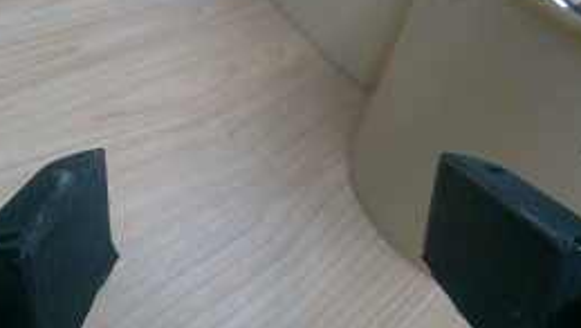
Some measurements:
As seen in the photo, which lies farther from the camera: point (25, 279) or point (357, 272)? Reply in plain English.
That's point (357, 272).
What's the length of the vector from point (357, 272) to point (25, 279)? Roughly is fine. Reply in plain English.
Straight line: 7 in.
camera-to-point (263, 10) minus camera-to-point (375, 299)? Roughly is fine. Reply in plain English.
I'd say 6 in.
